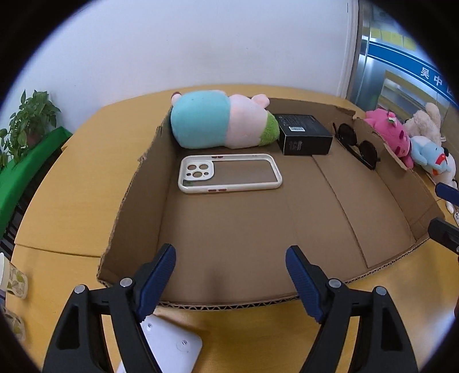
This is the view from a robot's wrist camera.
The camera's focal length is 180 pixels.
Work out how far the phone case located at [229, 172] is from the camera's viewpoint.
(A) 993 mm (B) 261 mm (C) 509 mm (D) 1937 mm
B
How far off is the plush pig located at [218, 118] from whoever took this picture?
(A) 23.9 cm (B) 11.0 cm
A
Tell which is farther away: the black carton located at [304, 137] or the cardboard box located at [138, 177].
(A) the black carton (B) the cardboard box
A
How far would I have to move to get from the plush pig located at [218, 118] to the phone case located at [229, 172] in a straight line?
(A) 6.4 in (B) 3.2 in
B
